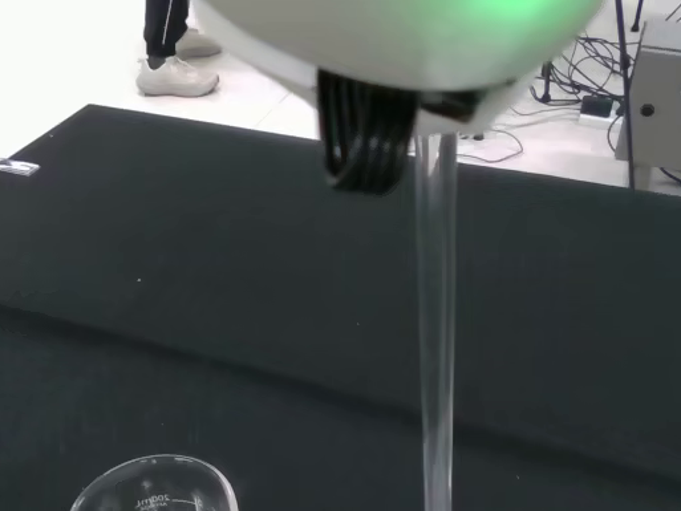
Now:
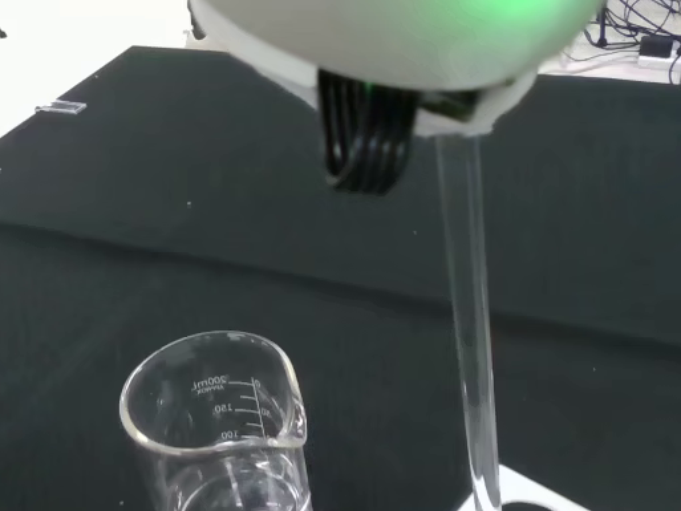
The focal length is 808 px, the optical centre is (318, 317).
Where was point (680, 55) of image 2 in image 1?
[619, 115]
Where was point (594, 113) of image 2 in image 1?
[531, 209]
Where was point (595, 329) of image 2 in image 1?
[523, 436]
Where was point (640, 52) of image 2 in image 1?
[581, 110]
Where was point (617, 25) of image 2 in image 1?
[561, 82]
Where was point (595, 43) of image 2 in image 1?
[539, 98]
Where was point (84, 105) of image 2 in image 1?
[37, 166]
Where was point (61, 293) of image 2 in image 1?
[6, 373]
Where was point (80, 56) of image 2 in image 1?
[31, 77]
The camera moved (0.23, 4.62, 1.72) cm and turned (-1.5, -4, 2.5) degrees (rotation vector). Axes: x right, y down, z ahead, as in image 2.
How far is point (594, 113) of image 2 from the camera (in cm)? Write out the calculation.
Same point in image 1: (531, 209)
Lens distortion: small
With the camera's turn undone = (531, 209) rotated by (1.5, 4, -2.5) degrees = (588, 174)
Disparity in y = 174 - 113 = 61 px
Pixels from centre = 174 - 317 = -143 px
Depth = (focal length × move down - pixels from centre × move ahead) / disparity = (808 × 4.62 - (-143) × 1.72) / 61 = (3732.96 - (-245.96)) / 61 = 3978.92 / 61 = 65.2 cm
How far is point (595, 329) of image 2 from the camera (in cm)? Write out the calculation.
Same point in image 1: (523, 436)
Lens distortion: small
With the camera's turn undone = (523, 436) rotated by (1.5, 4, -2.5) degrees = (588, 406)
Disparity in y = 406 - 329 = 77 px
Pixels from centre = 406 - 317 = 89 px
Depth = (focal length × move down - pixels from centre × move ahead) / disparity = (808 × 4.62 - 89 × 1.72) / 77 = (3732.96 - 153.08) / 77 = 3579.88 / 77 = 46.5 cm
